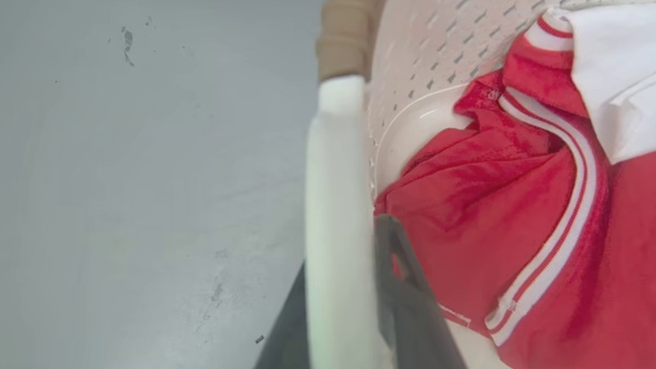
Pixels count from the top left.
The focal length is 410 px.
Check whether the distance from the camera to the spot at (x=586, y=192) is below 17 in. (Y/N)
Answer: Y
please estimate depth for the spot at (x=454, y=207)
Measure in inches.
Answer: 9.1 in
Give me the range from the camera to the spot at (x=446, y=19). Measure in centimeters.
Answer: 19.2 cm
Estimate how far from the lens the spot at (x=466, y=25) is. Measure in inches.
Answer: 7.9 in
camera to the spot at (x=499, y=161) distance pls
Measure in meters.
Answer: 0.230 m
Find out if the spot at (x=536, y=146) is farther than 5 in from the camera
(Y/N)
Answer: Y
